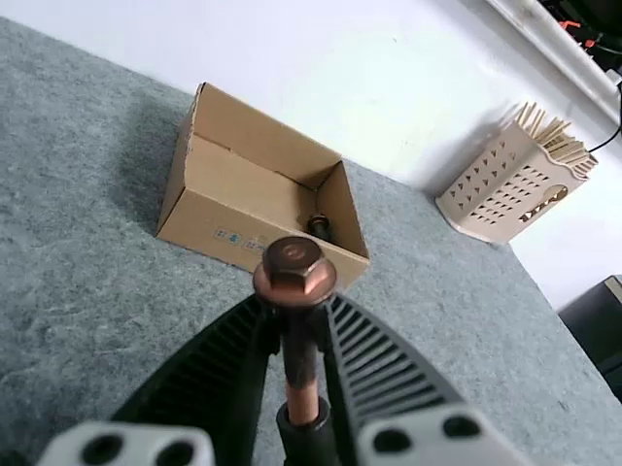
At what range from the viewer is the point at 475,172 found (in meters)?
0.65

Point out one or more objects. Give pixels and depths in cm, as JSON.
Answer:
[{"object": "copper bolt", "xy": [294, 276], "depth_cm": 10.8}]

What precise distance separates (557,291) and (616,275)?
167 mm

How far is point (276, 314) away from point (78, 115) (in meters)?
0.30

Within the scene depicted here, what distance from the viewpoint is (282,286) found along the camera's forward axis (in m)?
0.11

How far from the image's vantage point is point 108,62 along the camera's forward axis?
0.42 metres

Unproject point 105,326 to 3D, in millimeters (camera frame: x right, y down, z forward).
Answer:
(-110, 51, 234)

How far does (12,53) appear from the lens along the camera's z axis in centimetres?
34.6

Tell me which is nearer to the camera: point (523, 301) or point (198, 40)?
point (198, 40)

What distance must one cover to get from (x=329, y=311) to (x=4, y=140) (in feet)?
0.90

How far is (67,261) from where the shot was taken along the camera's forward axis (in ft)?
0.81

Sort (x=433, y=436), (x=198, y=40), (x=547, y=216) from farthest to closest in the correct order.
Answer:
1. (x=547, y=216)
2. (x=198, y=40)
3. (x=433, y=436)

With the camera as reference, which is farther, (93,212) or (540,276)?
(540,276)

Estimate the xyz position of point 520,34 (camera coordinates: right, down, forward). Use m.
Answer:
(0.251, -0.237, 0.527)

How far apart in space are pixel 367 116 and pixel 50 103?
355 millimetres

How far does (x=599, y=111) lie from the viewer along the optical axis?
0.66 m

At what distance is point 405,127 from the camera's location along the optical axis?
0.59 m

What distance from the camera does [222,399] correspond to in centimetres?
8.8
